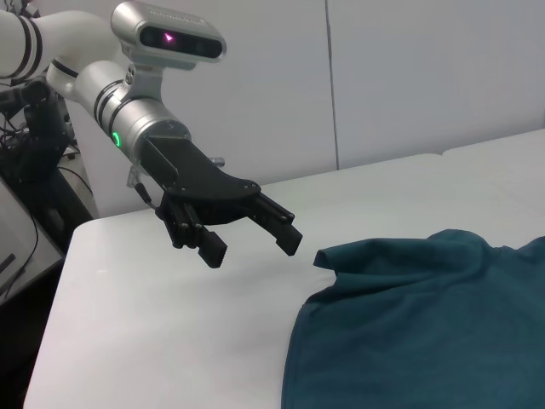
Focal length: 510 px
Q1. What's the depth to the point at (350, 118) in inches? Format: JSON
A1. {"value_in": 32.3}

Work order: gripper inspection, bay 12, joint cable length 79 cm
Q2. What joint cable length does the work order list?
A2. The work order lists a joint cable length of 79 cm.

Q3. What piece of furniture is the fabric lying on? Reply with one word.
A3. Table

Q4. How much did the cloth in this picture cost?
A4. The photo can't tell me what the cloth cost.

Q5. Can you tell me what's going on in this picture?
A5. A robot arm with a black gripper and a camera mounted on it hovers over a white table where a dark teal piece of fabric lies.

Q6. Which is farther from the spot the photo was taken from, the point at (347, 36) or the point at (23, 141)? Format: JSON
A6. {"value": "point at (23, 141)"}

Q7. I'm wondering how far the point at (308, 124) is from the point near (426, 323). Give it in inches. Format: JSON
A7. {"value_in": 16.5}

